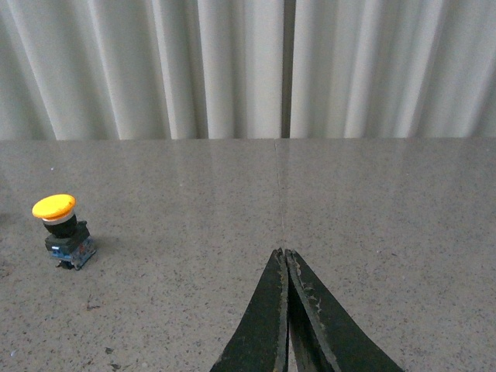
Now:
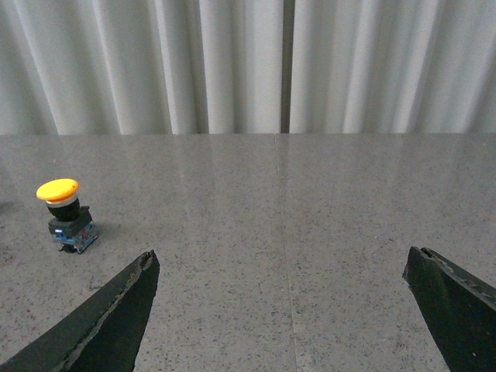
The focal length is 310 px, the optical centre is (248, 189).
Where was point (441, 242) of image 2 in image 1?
[444, 257]
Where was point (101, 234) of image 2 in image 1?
[99, 248]
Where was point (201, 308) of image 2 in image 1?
[200, 330]
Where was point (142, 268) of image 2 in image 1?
on the gripper
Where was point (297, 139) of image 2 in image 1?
[298, 145]
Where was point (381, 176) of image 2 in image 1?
[383, 184]
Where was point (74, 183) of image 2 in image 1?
[71, 199]
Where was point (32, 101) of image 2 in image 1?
[29, 105]
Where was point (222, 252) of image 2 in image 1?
[221, 268]
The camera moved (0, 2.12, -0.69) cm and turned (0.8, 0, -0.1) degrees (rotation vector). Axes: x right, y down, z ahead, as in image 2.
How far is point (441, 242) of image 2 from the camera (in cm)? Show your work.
Same point in image 1: (444, 257)
Lens distortion: small
With the camera's turn undone = (444, 257) rotated by (-0.8, 0, 0.1) degrees = (444, 262)
Disparity in y = 262 − 242 = 20 px
Pixels from centre = 262 − 189 = 73 px
Depth = (focal length × move down − pixels from centre × move ahead) ÷ disparity = (310 × 2.12 − 73 × (-0.69)) ÷ 20 = (657.2 − (-50.37)) ÷ 20 = 707.57 ÷ 20 = 35.4 cm
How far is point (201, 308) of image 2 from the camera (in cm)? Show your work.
Same point in image 1: (200, 330)
Lens distortion: small
With the camera's turn undone = (200, 330) rotated by (-0.8, 0, 0.1) degrees = (199, 335)
Disparity in y = 335 − 308 = 27 px
Pixels from centre = 335 − 189 = 146 px
Depth = (focal length × move down − pixels from centre × move ahead) ÷ disparity = (310 × 2.12 − 146 × (-0.69)) ÷ 27 = (657.2 − (-100.74)) ÷ 27 = 757.94 ÷ 27 = 28.1 cm
